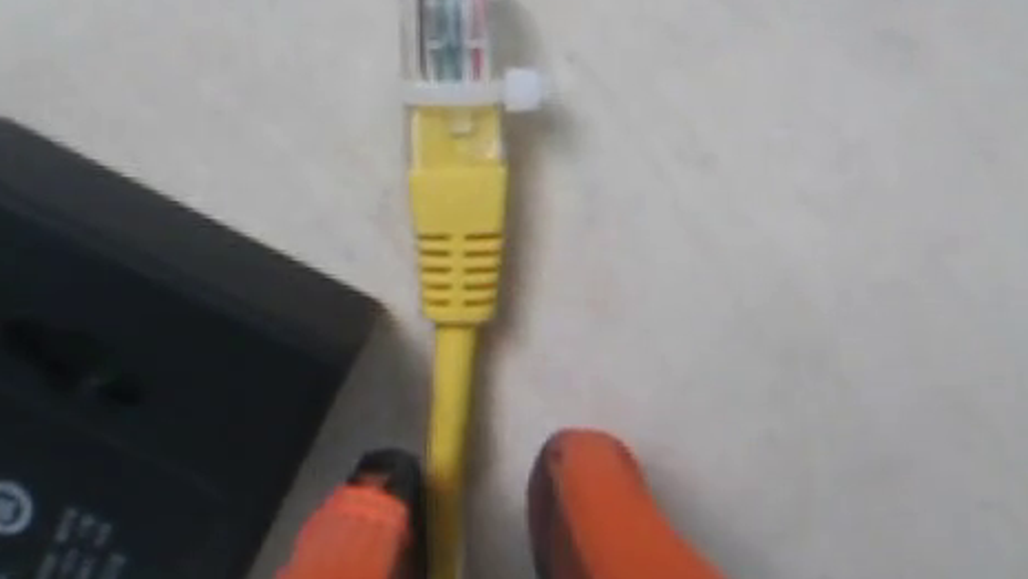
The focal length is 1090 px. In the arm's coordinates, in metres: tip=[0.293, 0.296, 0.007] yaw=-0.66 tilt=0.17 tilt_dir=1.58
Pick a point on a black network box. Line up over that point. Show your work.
Black network box: pixel (54, 458)
Where the gripper would land: (501, 458)
Gap right in the picture ≈ -0.046 m
Gap up in the picture ≈ 0.010 m
Picture right, in the arm's axes = (cos(yaw), sin(yaw)) = (cos(-0.66), sin(-0.66)) = (0.790, -0.613)
Picture up, in the arm's axes = (-sin(yaw), cos(yaw)) = (0.613, 0.790)
Move = gap right * picture right + gap up * picture up = -0.046 * (0.790, -0.613) + 0.010 * (0.613, 0.790) = (-0.030, 0.036) m
Target = tip + move = (0.293, 0.296) + (-0.030, 0.036) = (0.263, 0.332) m
Length of the move = sqrt((-0.030)^2 + 0.036^2) = 0.047 m
Already lined up (within 0.02 m)? 0.047 >= 0.02, so no
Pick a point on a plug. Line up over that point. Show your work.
Plug: pixel (447, 27)
Where the gripper would land: (501, 458)
Gap right in the picture ≈ -0.006 m
Gap up in the picture ≈ 0.056 m
Picture right, in the arm's axes = (cos(yaw), sin(yaw)) = (cos(-0.66), sin(-0.66)) = (0.790, -0.613)
Picture up, in the arm's axes = (-sin(yaw), cos(yaw)) = (0.613, 0.790)
Move = gap right * picture right + gap up * picture up = -0.006 * (0.790, -0.613) + 0.056 * (0.613, 0.790) = (0.030, 0.048) m
Target = tip + move = (0.293, 0.296) + (0.030, 0.048) = (0.323, 0.344) m
Length of the move = sqrt(0.030^2 + 0.048^2) = 0.057 m
Already lined up (within 0.02 m)? 0.057 >= 0.02, so no
